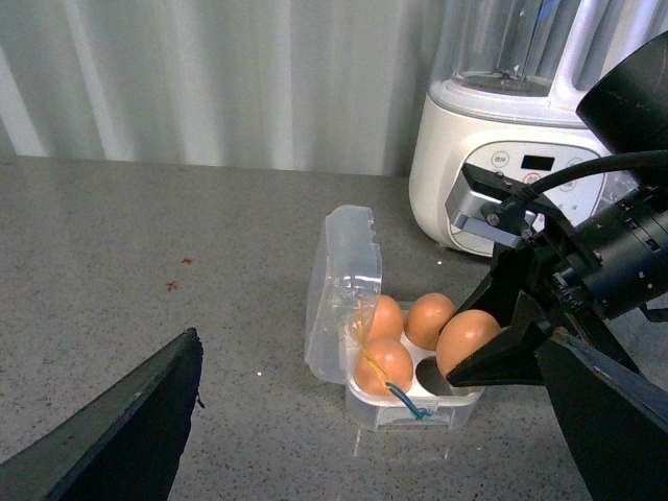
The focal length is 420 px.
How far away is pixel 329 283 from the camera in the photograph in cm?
22.4

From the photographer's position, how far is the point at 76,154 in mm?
711

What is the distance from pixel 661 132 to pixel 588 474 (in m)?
0.17

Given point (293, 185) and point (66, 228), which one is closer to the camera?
point (66, 228)

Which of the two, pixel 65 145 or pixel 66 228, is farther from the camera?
pixel 65 145

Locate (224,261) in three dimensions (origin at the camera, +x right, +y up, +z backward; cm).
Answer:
(-12.2, -0.5, -47.0)

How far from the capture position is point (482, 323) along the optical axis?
270 mm

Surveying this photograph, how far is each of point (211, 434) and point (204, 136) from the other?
0.53 m

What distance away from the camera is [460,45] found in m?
0.46

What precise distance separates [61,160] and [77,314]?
47.2 cm

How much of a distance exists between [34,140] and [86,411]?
2.674 feet

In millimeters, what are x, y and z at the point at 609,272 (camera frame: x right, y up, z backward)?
(133, -8, -199)

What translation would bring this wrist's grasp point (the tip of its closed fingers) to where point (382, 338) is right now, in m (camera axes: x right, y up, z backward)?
(0.026, -0.037, -0.197)

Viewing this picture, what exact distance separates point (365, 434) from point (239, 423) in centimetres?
9.0

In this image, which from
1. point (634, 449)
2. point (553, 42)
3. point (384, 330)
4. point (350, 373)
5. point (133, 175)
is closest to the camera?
point (634, 449)

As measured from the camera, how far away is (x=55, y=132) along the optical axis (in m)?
0.69

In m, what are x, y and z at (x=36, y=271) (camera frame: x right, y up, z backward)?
(-0.317, -0.016, -0.439)

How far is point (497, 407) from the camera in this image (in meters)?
0.32

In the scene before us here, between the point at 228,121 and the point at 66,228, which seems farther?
the point at 228,121

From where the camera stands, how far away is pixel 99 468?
6.3 centimetres

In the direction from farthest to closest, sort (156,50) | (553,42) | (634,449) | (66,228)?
(156,50) > (66,228) > (553,42) > (634,449)

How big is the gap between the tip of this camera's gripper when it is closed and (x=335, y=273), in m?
0.12

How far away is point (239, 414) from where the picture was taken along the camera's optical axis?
30.0 centimetres

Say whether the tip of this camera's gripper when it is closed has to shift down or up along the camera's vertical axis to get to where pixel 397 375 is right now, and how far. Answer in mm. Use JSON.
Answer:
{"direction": "down", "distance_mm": 58}

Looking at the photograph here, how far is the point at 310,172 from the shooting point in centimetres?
72.3

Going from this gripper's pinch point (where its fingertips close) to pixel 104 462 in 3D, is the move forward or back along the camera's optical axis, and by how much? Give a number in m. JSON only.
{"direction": "back", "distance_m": 0.037}

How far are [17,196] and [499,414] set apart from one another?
2.208 feet
